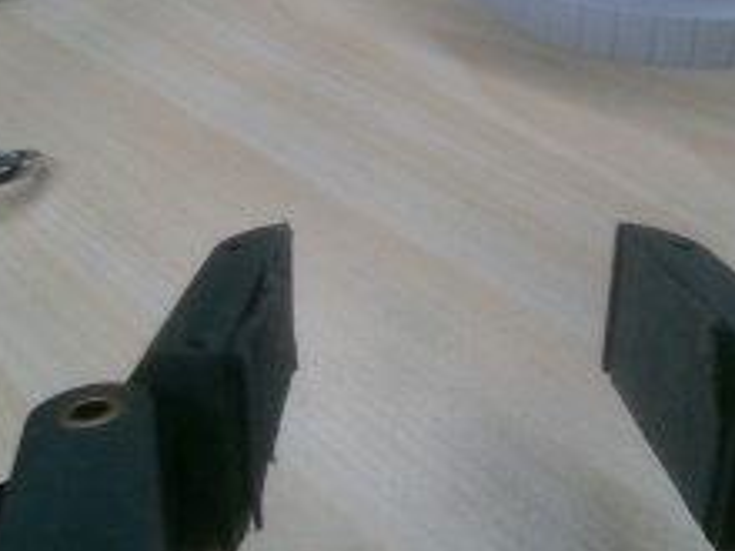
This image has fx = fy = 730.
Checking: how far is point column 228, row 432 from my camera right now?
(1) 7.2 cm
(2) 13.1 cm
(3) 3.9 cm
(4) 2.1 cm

1

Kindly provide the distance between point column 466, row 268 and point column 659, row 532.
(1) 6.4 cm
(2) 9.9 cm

1

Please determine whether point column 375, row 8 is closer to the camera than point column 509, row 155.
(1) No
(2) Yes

1

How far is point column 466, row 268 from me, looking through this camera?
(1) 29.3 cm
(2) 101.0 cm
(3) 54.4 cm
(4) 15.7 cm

4

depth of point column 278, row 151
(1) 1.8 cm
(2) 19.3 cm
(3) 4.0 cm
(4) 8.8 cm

2

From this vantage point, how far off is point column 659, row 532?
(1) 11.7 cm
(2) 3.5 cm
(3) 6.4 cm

1

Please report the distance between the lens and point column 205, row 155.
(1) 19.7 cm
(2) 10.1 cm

1

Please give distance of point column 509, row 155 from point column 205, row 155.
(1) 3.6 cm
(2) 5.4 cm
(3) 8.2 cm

3

